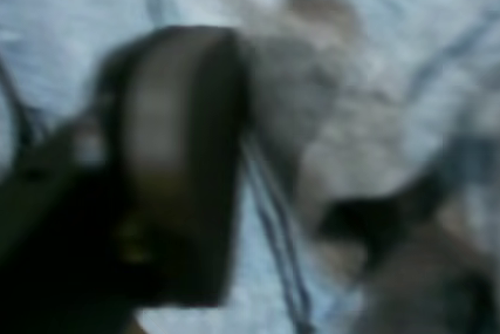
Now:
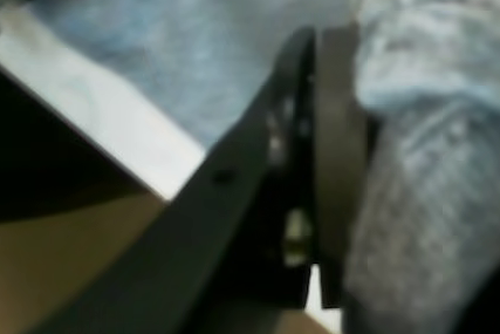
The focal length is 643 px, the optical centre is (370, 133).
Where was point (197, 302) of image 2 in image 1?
on the gripper
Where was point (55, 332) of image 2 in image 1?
on the gripper
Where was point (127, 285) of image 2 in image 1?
on the gripper
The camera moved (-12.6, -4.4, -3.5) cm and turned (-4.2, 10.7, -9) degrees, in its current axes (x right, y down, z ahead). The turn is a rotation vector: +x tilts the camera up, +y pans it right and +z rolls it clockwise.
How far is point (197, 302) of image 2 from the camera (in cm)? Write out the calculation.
In image 1: it moves with the camera, so can't triangulate
Estimated depth ≈ 6.5 cm
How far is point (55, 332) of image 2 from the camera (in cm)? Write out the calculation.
In image 1: it moves with the camera, so can't triangulate
Estimated depth ≈ 6.1 cm
